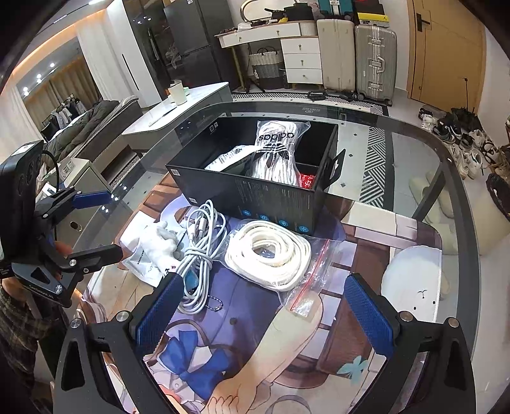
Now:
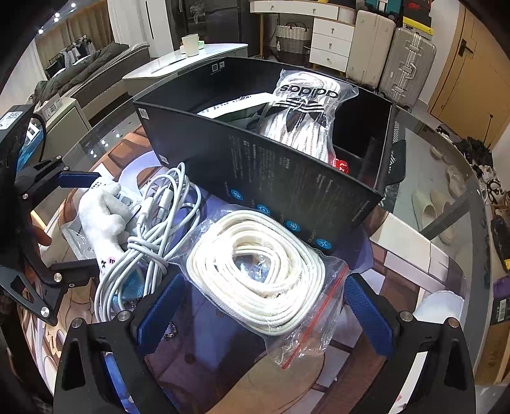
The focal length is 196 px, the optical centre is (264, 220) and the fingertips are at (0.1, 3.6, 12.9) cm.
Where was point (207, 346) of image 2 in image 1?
[243, 310]
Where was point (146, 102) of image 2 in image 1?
[175, 164]
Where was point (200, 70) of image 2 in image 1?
[202, 133]
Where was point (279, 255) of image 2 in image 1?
[279, 242]
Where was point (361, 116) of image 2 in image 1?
[317, 140]
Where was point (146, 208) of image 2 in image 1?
[193, 230]
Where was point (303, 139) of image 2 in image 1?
[278, 170]
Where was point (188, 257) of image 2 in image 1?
[225, 253]
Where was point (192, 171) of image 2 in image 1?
[216, 203]
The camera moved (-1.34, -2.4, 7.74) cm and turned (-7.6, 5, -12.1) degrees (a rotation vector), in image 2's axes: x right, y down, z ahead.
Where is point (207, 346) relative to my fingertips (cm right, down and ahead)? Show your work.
Same point in image 1: (243, 310)
Lens distortion: too large to triangulate
Estimated depth ~ 9.9 cm
Right of the camera ~ -3.5 cm
Down from the camera ~ 7.8 cm
From the fingertips = (right, down, depth) - fingertips = (-3.5, 7.8, 9.9) - (0.1, 3.6, 12.9) = (-3.6, 4.2, -3.0) cm
Between the fingers? no
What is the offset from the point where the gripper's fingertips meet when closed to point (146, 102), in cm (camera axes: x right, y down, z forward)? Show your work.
Same point in image 1: (175, 164)
Lens distortion: too large to triangulate
Estimated depth ~ 11.5 cm
Right of the camera ~ -9.5 cm
Down from the camera ~ -9.6 cm
From the fingertips = (right, down, depth) - fingertips = (-9.5, -9.6, 11.5) - (0.1, 3.6, 12.9) = (-9.6, -13.2, -1.4) cm
Between the fingers? no
